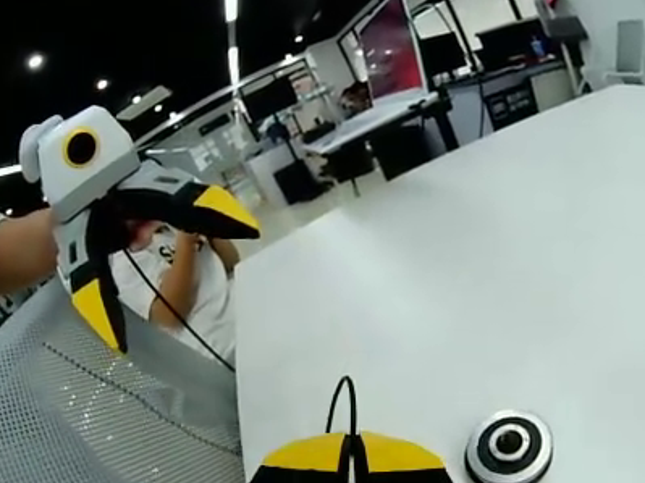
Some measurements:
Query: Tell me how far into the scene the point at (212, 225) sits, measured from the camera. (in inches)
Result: about 7.7 in
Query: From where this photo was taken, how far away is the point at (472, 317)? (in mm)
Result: about 227 mm
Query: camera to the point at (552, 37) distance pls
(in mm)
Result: about 1603 mm
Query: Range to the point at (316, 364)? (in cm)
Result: about 26.0 cm
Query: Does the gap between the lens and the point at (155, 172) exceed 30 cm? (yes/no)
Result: no
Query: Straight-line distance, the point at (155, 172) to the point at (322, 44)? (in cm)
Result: about 565.4 cm
